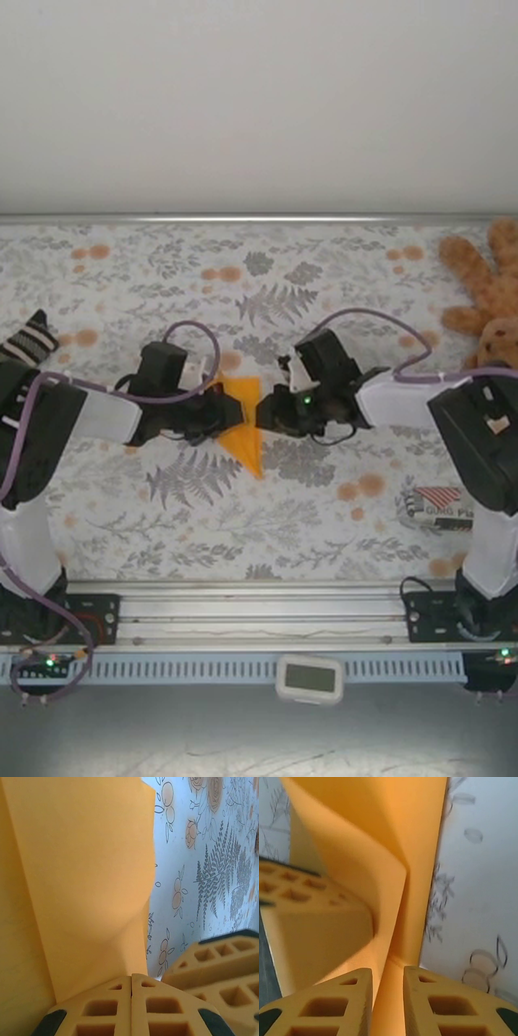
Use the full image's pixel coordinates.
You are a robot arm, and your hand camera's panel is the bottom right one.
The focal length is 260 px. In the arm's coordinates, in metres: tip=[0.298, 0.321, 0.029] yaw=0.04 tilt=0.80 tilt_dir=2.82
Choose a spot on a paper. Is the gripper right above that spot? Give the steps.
Paper: at (366, 820)
Going straight down, the gripper lands at: (410, 966)
Gap right in the picture: about -0.023 m
Gap up in the picture: about 0.057 m
Picture right, in the arm's axes = (cos(yaw), sin(yaw)) = (cos(0.04), sin(0.04)) = (0.999, 0.040)
Picture up, in the arm's axes = (-sin(yaw), cos(yaw)) = (-0.040, 0.999)
Move = gap right * picture right + gap up * picture up = -0.023 * (0.999, 0.040) + 0.057 * (-0.040, 0.999) = (-0.025, 0.056) m
Goal = tip + move = (0.298, 0.321) + (-0.025, 0.056) = (0.273, 0.377) m
Length of the move = sqrt((-0.025)^2 + 0.056^2) = 0.061 m
Lined up (within 0.02 m)? 0.061 >= 0.02, so no
